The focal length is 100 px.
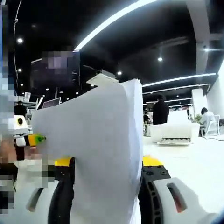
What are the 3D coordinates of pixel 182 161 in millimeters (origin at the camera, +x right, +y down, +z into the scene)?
(309, 210, 306)

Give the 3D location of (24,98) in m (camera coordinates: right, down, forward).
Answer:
(-4.053, -0.669, 3.169)

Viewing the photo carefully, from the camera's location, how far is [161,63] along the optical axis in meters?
2.721

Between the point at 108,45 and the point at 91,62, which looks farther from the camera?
the point at 91,62

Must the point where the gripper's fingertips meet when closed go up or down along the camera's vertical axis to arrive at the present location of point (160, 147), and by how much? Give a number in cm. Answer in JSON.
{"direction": "down", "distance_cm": 18.1}

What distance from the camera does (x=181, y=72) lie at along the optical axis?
9.812 feet

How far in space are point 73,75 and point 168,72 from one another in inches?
145.99

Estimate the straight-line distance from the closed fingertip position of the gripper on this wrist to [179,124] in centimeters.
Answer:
67.7

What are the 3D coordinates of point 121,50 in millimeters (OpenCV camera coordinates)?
(293, -1722, 2373)

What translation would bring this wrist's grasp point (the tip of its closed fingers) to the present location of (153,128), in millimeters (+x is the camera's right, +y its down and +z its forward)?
(333, 74, 606)

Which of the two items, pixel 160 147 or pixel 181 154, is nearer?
pixel 181 154

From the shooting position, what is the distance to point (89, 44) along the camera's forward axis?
2.082 meters

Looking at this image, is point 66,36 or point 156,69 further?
point 156,69

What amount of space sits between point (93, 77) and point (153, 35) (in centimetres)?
236.6

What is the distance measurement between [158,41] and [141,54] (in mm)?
739

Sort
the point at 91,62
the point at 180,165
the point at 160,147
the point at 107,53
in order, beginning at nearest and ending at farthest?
the point at 180,165 < the point at 160,147 < the point at 107,53 < the point at 91,62

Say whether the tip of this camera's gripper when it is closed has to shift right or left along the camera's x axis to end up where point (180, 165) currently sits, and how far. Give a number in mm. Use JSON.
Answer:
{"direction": "right", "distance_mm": 267}

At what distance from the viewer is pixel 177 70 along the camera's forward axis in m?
2.919

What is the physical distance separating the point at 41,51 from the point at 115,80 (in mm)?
2748

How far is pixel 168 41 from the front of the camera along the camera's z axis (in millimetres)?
1748

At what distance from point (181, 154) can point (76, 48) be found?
243.3 cm

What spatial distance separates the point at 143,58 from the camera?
2641 millimetres

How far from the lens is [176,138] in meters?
0.638

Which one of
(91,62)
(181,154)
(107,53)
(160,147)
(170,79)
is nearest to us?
(181,154)

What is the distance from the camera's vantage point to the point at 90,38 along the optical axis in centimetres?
151.0

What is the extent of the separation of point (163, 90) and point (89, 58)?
4058mm

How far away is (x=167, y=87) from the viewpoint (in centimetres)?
457.2
